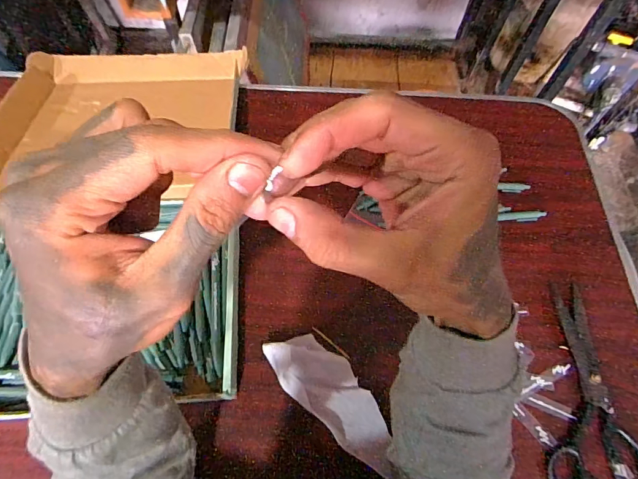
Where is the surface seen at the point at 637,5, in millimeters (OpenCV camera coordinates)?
(831, -611, 1026)

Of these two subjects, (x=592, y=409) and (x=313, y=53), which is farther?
(x=313, y=53)

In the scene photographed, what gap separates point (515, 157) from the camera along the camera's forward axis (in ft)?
1.991

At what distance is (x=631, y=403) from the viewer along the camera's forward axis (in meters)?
0.425

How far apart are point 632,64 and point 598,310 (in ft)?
3.235

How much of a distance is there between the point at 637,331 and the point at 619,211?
95.9 cm

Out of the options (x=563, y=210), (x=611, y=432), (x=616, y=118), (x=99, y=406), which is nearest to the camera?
(x=99, y=406)

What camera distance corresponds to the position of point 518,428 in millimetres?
434

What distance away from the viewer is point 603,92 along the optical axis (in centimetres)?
120.3

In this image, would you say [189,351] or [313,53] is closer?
[189,351]

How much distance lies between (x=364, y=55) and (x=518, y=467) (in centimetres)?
145.1

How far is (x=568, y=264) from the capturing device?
1.662 feet

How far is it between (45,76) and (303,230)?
65.9 centimetres

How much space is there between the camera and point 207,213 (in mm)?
151

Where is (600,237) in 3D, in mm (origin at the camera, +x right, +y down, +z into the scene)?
(383, -3, 526)

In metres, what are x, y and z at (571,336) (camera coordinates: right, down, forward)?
(0.306, 0.118, 0.466)

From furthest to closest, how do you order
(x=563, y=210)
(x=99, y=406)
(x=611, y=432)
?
(x=563, y=210) > (x=611, y=432) > (x=99, y=406)

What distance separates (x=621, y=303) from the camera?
491 millimetres

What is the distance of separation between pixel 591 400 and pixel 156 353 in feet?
1.618

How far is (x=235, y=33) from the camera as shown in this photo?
30.77 inches

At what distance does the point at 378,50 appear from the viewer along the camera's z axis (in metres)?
1.535

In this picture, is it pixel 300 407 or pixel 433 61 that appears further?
pixel 433 61

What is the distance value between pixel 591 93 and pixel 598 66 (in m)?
0.086
